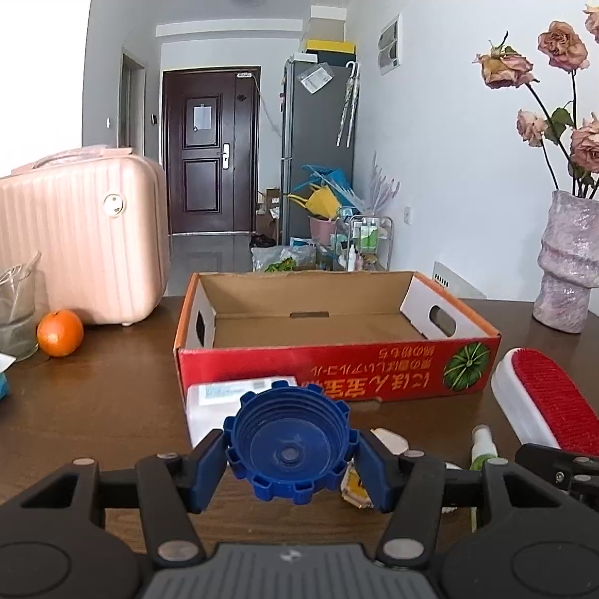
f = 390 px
Before I do anything, I need to know how wide the blue cap at (289,438) is. (in cm) Roughly is fine.
5 cm.
How far off is the cardboard box at (244,324) from whoever took this picture, in cm? Roughly is fine.
52 cm.
i need the depth for the blue cap at (289,438)
(in cm) Roughly is fine.
15 cm.
